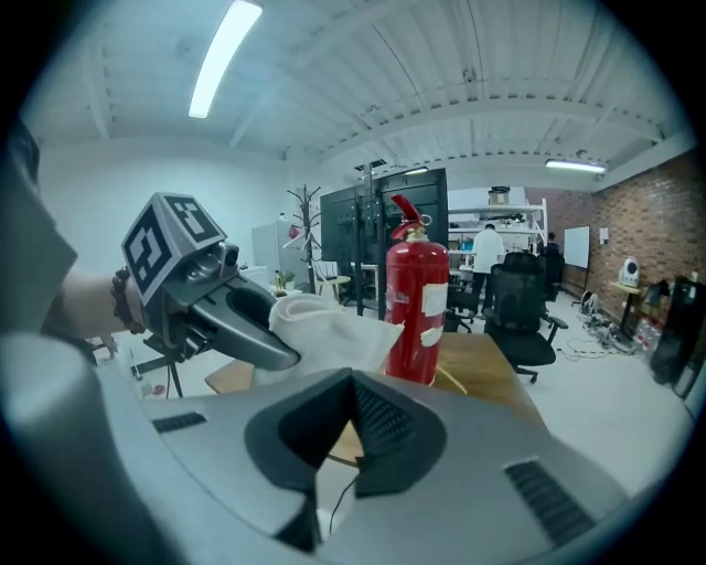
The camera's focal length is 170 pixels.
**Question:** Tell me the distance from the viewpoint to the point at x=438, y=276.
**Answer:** 28 cm

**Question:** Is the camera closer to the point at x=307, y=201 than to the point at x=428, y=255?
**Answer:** No

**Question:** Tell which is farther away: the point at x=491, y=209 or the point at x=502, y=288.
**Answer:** The point at x=491, y=209

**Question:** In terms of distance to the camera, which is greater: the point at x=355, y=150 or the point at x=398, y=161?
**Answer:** The point at x=398, y=161

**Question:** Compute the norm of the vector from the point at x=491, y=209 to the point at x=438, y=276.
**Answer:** 341 cm

